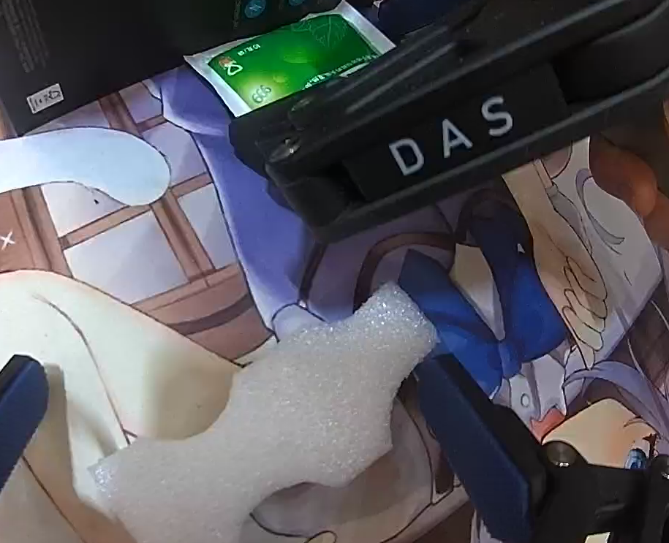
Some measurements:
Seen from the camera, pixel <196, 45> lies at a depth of 14.8 cm.
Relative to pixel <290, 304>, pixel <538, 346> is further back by 2.1 cm.
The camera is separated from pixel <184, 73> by 15.2 cm.
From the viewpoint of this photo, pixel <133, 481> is 10.4 cm away.
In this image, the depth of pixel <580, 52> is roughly 5.8 cm.
